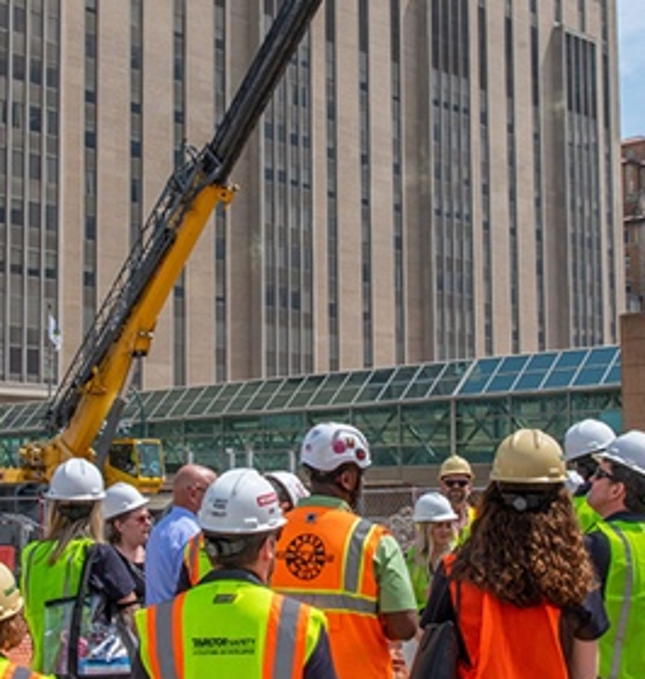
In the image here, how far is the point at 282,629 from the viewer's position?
4257mm

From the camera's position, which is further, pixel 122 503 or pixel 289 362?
pixel 289 362

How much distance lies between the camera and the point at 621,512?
5842mm

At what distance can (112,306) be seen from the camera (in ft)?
93.0

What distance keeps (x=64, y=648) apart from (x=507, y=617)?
8.06 feet

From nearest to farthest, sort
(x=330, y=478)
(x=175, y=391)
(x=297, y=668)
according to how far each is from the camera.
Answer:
(x=297, y=668), (x=330, y=478), (x=175, y=391)

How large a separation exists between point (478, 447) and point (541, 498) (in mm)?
33752

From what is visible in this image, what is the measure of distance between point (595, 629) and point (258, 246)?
7189cm

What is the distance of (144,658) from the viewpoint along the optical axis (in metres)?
4.38

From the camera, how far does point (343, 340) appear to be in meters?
80.3

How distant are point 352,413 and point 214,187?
16966 mm

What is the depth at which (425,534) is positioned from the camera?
31.4 ft

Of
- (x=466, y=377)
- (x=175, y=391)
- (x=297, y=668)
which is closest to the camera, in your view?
(x=297, y=668)

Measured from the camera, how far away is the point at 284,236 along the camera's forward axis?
77.8m

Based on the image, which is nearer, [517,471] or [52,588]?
[517,471]

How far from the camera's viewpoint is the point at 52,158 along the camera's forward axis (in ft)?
225

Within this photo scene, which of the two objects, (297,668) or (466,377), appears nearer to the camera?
(297,668)

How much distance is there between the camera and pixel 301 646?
14.0 ft

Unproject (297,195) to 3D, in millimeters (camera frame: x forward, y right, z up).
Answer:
(78530, -1323, 7488)

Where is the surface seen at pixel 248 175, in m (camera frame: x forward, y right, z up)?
(76.30, -3.74, 8.27)

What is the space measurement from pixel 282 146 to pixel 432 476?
41.4 meters

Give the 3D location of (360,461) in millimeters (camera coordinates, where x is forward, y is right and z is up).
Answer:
(5768, 139, -455)

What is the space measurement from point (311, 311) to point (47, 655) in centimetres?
7221
